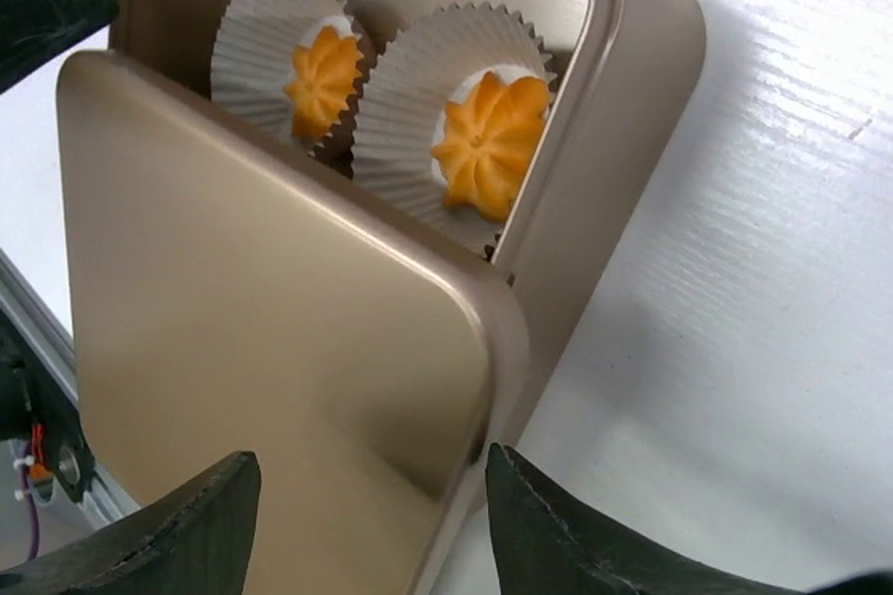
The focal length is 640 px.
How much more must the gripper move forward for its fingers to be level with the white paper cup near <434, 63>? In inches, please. around 4.7 in
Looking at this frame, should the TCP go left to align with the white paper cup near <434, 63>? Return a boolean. false
